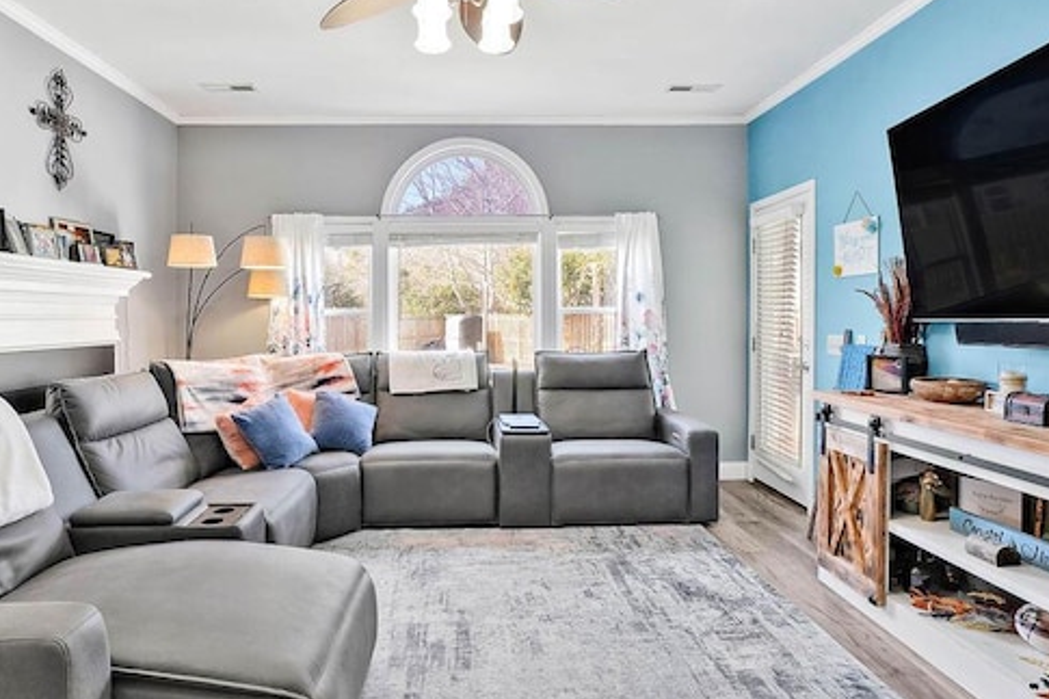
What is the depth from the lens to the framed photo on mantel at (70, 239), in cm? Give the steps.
Opposite edges: (52, 230), (92, 230)
Physical size across the view ≈ 19.4 cm
Apparent size = 92 − 52 = 40 px
Focal length ≈ 700 px
Depth = focal length × physical size ÷ apparent size = 700 × 19.4 ÷ 40 = 339.5 cm
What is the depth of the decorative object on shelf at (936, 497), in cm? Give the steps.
Opposite edges: (934, 468), (934, 521)
Physical size across the view ≈ 19.7 cm
Apparent size = 521 − 468 = 53 px
Depth = focal length × physical size ÷ apparent size = 700 × 19.7 ÷ 53 = 260.2 cm
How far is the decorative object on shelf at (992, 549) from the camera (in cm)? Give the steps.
Opposite edges: (964, 544), (1020, 562)
Physical size across the view ≈ 18.3 cm
Apparent size = √((1020 − 964)² + (562 − 544)²) = 59 px
Depth = focal length × physical size ÷ apparent size = 700 × 18.3 ÷ 59 = 217.1 cm
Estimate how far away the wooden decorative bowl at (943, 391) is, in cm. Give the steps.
Opposite edges: (909, 386), (985, 391)
Physical size across the view ≈ 28.0 cm
Apparent size = √((985 − 909)² + (391 − 386)²) = 76 px
Depth = focal length × physical size ÷ apparent size = 700 × 28.0 ÷ 76 = 257.9 cm
